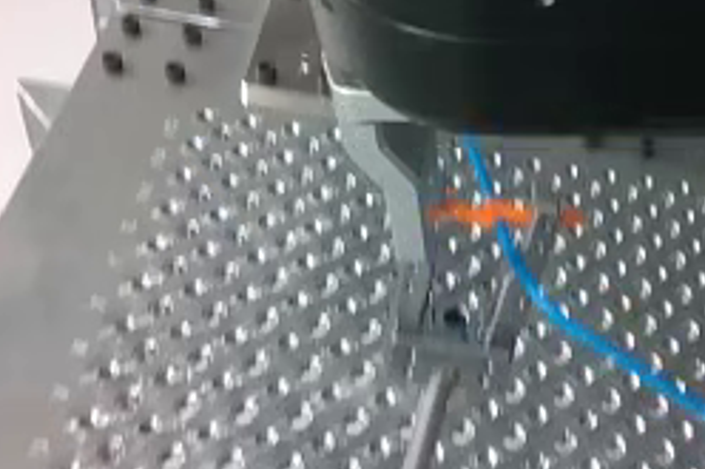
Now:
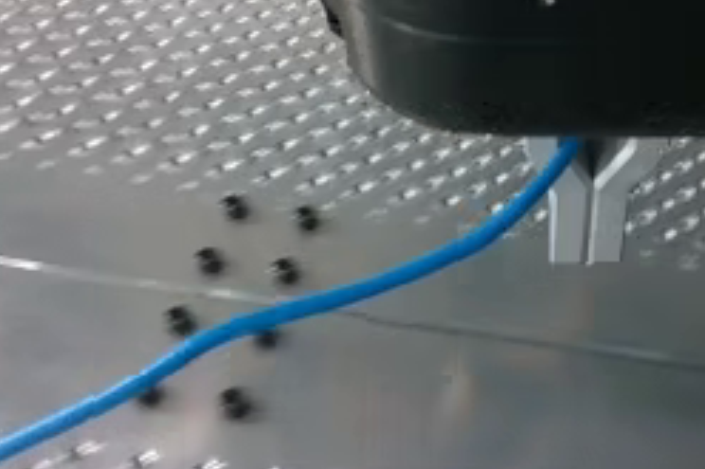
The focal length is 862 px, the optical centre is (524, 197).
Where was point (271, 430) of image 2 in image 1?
[670, 165]
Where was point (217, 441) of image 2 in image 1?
[642, 170]
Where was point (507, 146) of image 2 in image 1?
out of view
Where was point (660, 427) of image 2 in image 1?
out of view
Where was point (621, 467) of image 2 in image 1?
out of view
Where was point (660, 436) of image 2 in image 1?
out of view
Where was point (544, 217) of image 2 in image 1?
out of view
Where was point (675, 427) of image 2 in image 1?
out of view
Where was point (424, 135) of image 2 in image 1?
out of view
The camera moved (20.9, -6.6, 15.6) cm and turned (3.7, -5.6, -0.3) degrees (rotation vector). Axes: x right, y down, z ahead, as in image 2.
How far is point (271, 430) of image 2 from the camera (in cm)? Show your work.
Match in image 1: (670, 165)
Lens distortion: small
Without the rotation = (670, 165) rotated by (-3.7, 5.6, 0.3) degrees = (758, 222)
Parallax in x = 758 - 271 = 487 px
Pixels from centre = 758 - 524 = 234 px
Depth = (focal length * move right - pixels from centre * move ahead) / parallax = (862 * 20.9 - 234 * 15.6) / 487 = (18015.8 - 3650.4) / 487 = 14365.4 / 487 = 29.5 cm
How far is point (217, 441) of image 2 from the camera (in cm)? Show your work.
Match in image 1: (642, 170)
Lens distortion: small
Without the rotation = (642, 170) rotated by (-3.7, 5.6, 0.3) degrees = (729, 227)
Parallax in x = 729 - 217 = 512 px
Pixels from centre = 729 - 524 = 205 px
Depth = (focal length * move right - pixels from centre * move ahead) / parallax = (862 * 20.9 - 205 * 15.6) / 512 = (18015.8 - 3198) / 512 = 14817.8 / 512 = 28.9 cm
